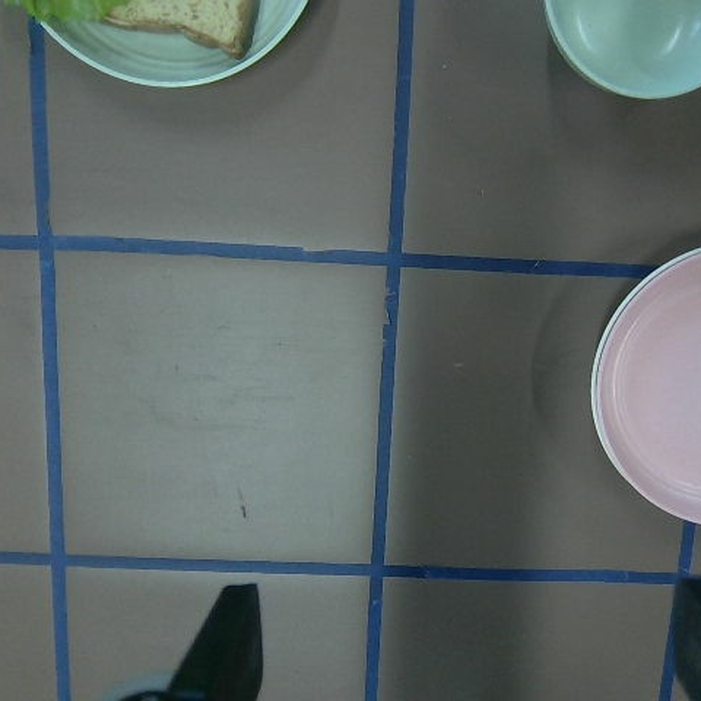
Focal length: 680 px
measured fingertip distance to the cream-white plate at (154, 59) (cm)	42.2
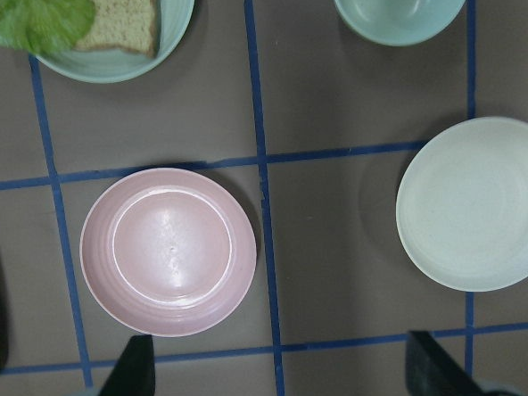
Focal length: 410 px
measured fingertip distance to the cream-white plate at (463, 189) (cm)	40.9
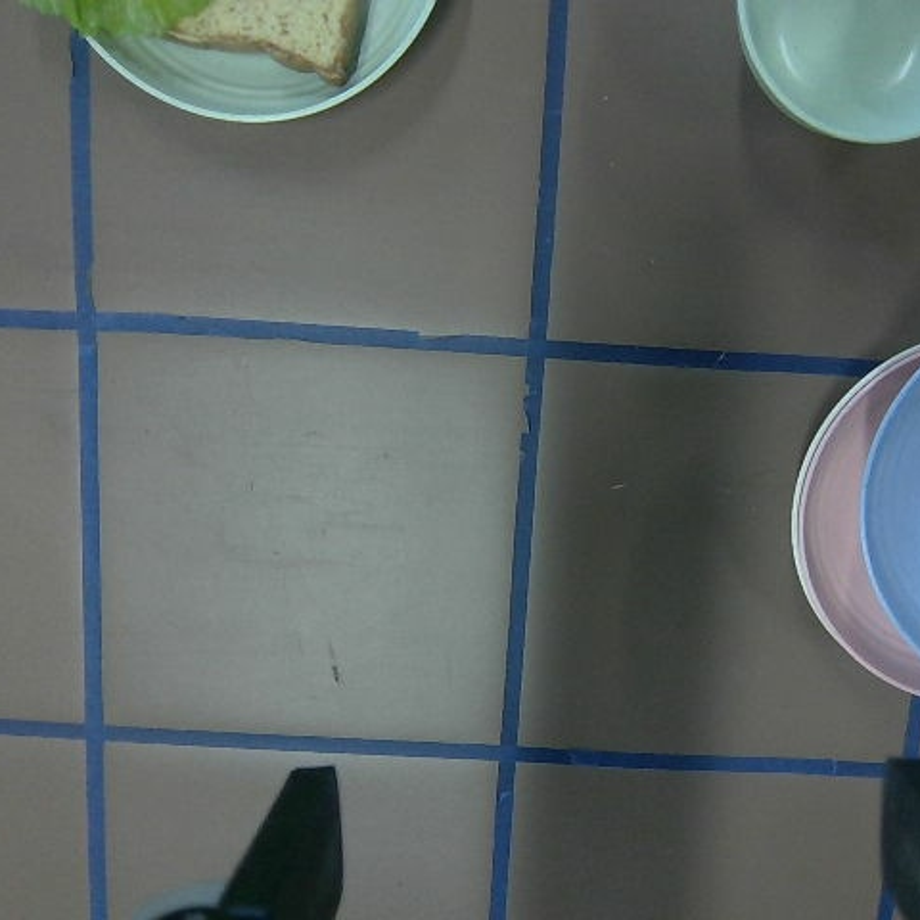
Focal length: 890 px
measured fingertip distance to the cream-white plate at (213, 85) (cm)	42.1
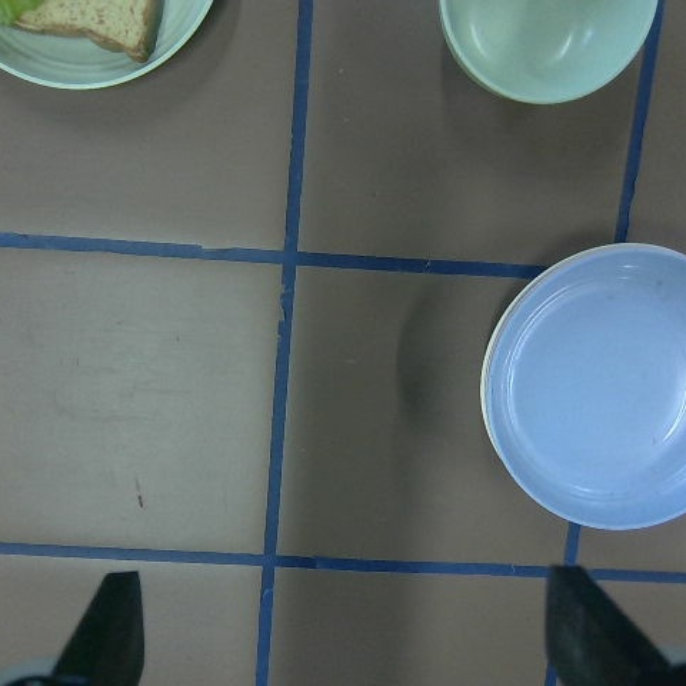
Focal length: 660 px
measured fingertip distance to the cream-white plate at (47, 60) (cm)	42.2
